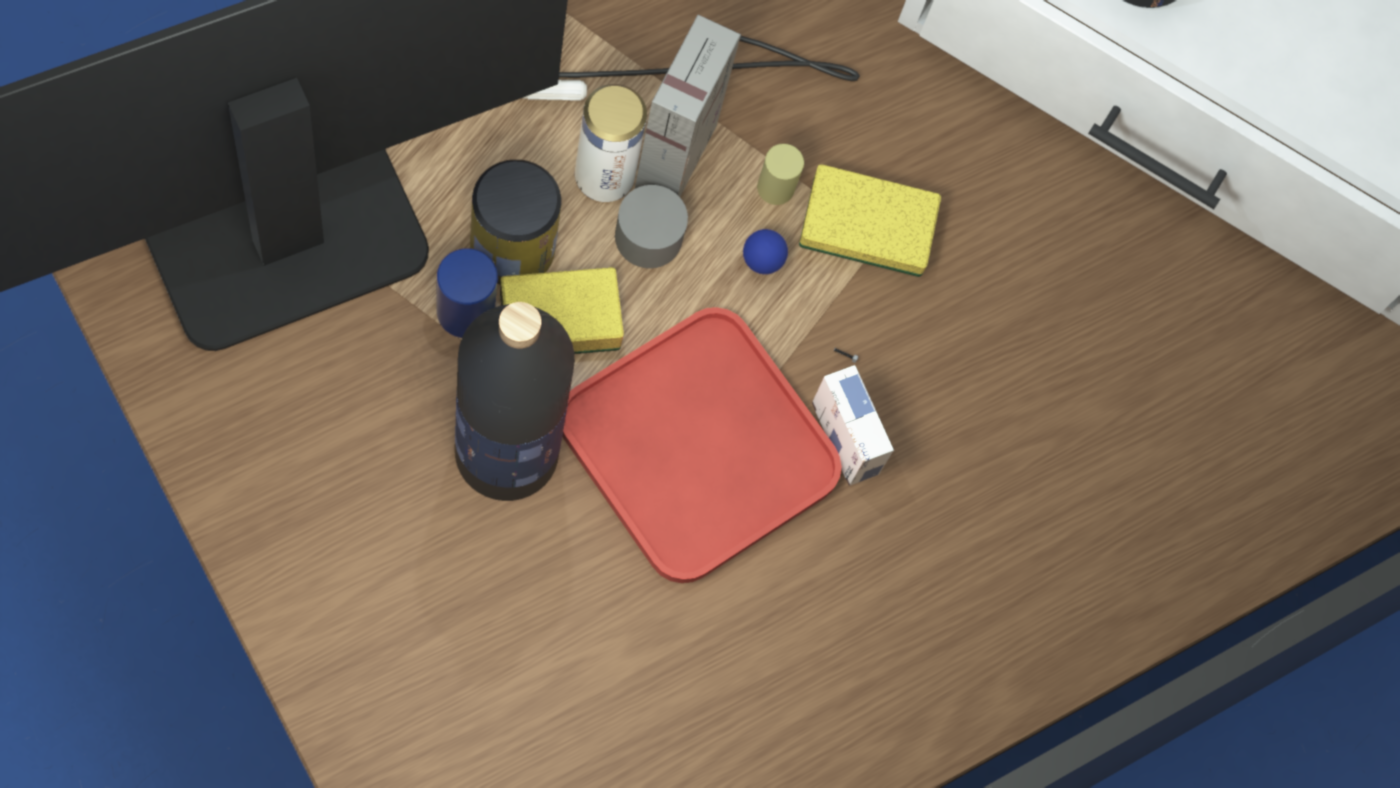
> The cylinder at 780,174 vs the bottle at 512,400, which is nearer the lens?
the bottle
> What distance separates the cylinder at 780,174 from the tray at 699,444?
~0.24m
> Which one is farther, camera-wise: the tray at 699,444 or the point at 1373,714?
the point at 1373,714
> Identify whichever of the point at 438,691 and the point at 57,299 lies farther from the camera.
the point at 57,299
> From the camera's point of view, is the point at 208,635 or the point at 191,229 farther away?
the point at 208,635
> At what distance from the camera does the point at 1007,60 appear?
~2.12m
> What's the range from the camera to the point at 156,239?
~2.04m
